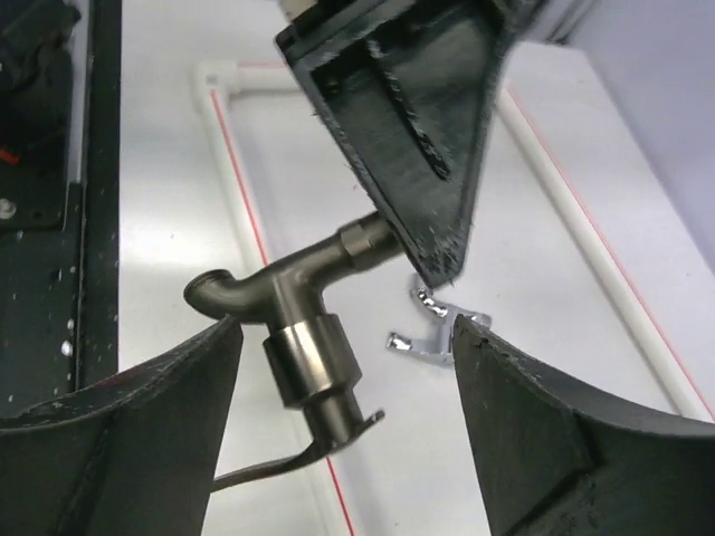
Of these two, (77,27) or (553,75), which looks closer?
(77,27)

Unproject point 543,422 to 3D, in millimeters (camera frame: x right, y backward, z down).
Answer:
(34, -81, 28)

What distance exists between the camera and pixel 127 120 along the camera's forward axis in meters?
0.410

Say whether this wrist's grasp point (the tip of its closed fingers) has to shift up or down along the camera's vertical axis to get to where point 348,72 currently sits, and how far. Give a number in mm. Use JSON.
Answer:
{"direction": "up", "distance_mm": 80}

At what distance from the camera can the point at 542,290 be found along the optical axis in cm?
46.7

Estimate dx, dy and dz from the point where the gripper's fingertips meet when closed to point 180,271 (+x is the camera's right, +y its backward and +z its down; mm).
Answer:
(-142, -210, -20)

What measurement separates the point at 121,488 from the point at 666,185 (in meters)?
0.762

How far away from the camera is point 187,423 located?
0.101m

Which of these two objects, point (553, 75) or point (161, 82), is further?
point (553, 75)

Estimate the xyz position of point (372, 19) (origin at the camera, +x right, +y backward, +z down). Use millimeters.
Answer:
(4, -126, -73)

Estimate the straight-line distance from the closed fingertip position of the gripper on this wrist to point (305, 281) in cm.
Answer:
2.2

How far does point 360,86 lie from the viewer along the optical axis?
133 mm

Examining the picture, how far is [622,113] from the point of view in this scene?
2.251ft

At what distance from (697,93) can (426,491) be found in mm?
636

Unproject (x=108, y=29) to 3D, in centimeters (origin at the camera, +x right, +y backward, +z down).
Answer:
(-26.1, -45.5, -25.5)

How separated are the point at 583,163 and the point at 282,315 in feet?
1.903

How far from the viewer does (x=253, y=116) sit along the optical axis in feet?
1.496

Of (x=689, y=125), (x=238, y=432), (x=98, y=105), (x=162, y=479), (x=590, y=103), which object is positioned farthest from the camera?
(x=590, y=103)

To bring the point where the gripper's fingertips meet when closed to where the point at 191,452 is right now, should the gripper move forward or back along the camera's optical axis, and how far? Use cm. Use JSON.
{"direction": "back", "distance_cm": 4.6}

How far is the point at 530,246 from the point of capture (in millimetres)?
491

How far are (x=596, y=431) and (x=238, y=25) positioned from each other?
576 mm

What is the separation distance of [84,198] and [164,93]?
14.3cm

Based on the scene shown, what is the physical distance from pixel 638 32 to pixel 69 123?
2.536 ft

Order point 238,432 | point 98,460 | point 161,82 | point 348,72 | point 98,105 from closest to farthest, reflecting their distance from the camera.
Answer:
point 98,460
point 348,72
point 238,432
point 98,105
point 161,82

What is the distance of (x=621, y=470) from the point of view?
0.058 meters

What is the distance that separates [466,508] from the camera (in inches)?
13.47
